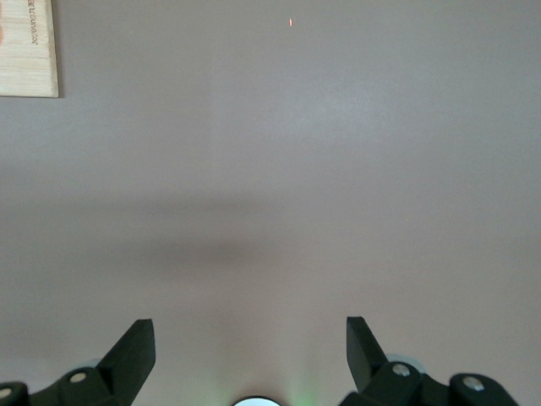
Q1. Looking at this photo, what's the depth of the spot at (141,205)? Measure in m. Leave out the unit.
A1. 0.621

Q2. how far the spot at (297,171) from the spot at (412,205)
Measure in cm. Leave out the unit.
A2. 22.5

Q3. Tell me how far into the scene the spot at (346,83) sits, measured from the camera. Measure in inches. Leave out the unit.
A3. 22.8

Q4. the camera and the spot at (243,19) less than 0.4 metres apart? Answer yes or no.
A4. No.

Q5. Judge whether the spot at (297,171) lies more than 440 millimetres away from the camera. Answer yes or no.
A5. Yes.

